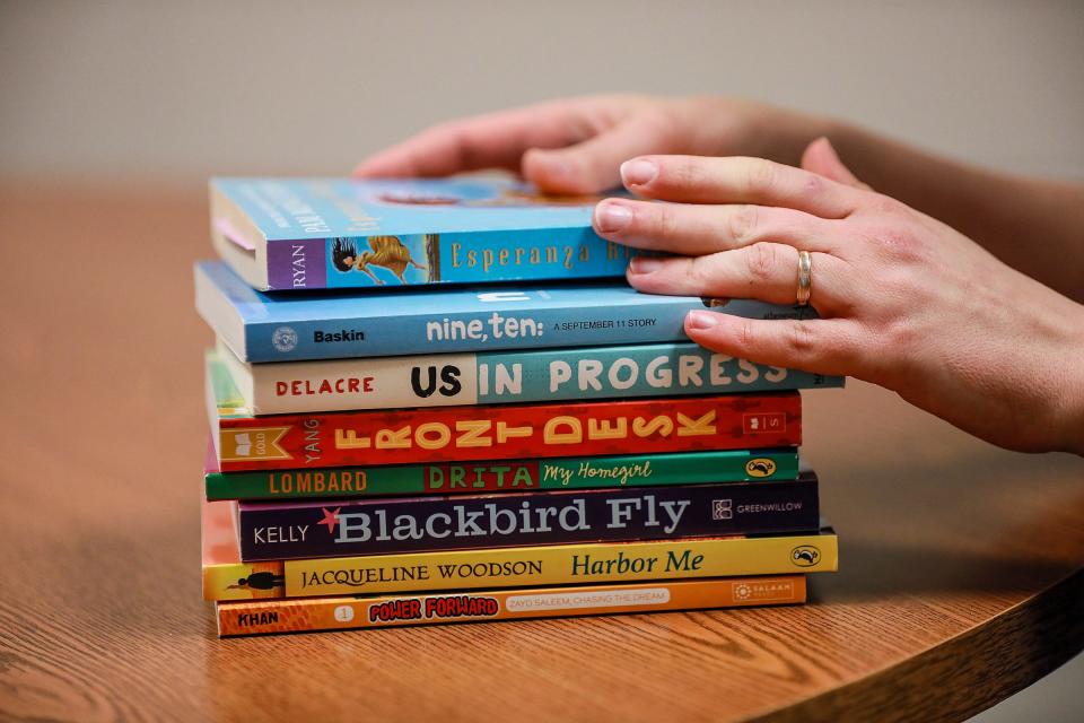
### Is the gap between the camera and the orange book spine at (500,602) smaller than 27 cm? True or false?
False

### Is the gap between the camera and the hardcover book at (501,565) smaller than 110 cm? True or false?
True

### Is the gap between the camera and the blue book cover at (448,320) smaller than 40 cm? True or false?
False

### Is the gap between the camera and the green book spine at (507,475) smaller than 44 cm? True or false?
False

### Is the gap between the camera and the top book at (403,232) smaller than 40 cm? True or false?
False

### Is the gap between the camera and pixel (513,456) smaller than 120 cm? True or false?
True

